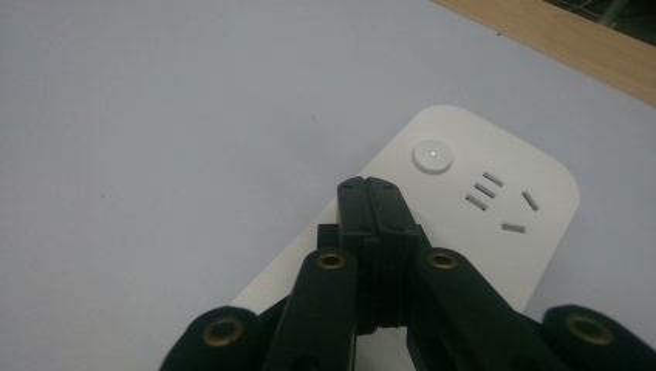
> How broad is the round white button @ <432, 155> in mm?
roughly 14 millimeters
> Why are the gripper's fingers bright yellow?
The gripper's fingers aren't yellow; they are black.
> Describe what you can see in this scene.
A black gripper with brass-coloured rings at its joints is held over a white power strip with rounded corners, which has a round button and socket slots. The strip lies on a plain pale grey surface, with a strip of light wood-coloured material in the top right corner.
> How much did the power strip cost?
I can't tell from the photo.
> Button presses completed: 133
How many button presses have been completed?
133 button presses have been completed.
